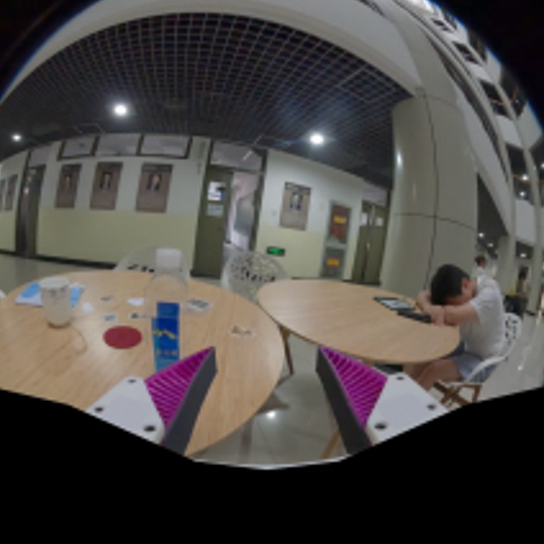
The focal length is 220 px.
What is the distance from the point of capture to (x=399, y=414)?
65mm

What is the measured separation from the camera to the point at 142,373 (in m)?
0.35

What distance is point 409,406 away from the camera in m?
0.07

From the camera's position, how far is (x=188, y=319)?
2.095 feet
